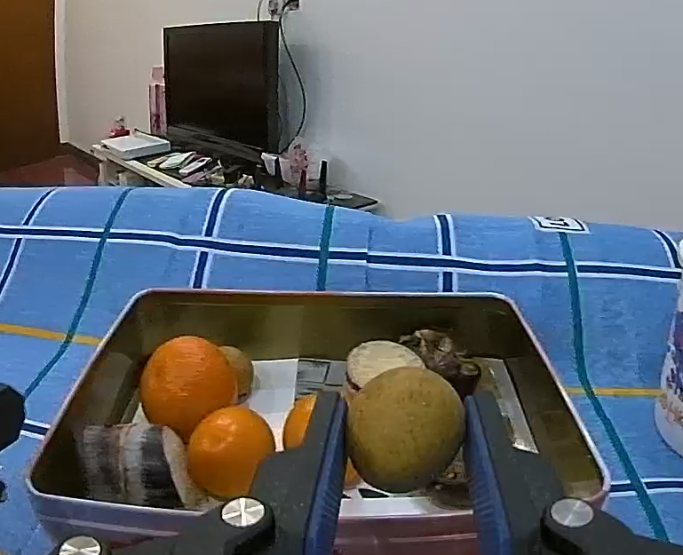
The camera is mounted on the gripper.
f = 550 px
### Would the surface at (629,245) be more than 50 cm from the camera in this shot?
no

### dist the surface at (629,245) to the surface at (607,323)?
6.2 cm

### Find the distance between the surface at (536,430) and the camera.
23.3 cm

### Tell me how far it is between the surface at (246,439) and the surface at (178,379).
4.4 cm

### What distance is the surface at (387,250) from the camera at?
33.2 cm

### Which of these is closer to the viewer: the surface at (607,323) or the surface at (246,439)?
the surface at (246,439)

